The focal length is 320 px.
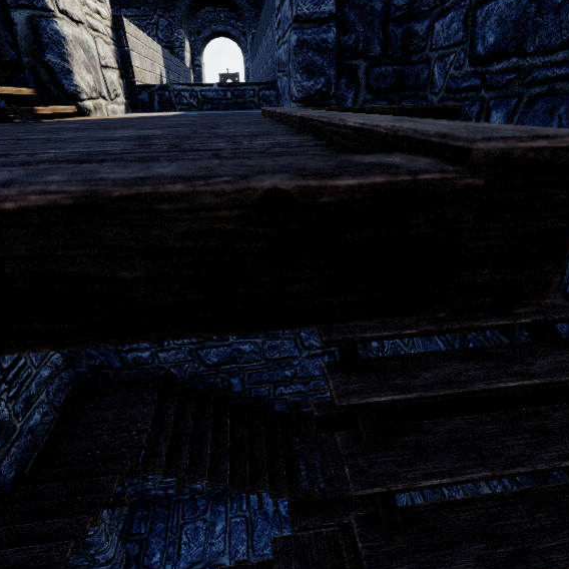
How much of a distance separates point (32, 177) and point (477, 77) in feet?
13.5

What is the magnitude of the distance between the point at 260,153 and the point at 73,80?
4.63m

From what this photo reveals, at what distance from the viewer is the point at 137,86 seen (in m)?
5.78

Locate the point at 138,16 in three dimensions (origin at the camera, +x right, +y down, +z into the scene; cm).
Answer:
(-595, -1090, 1262)

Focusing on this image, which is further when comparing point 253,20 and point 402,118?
point 253,20

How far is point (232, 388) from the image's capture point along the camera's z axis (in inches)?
279

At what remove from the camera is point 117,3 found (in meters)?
12.3

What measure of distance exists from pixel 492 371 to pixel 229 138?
1996mm

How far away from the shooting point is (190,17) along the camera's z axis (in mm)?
14057

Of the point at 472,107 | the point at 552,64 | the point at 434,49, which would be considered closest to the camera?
the point at 552,64

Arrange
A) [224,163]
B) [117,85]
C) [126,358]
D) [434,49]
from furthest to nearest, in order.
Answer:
1. [126,358]
2. [117,85]
3. [434,49]
4. [224,163]

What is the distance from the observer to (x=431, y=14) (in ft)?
12.6

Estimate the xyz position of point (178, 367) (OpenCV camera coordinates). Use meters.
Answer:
(-2.19, 1.69, 6.58)

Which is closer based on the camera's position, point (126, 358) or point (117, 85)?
point (117, 85)

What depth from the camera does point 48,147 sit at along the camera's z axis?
0.97 meters

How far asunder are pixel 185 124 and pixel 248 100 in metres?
4.92

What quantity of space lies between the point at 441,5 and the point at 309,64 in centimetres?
159

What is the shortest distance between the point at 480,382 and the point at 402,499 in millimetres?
5235

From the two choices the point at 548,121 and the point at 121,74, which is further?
the point at 121,74

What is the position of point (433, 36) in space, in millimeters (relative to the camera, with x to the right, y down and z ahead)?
(1792, -3003, 3847)

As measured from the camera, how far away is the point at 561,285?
2.57 metres

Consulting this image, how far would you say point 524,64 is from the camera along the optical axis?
2700mm

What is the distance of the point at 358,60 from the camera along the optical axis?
14.3 feet
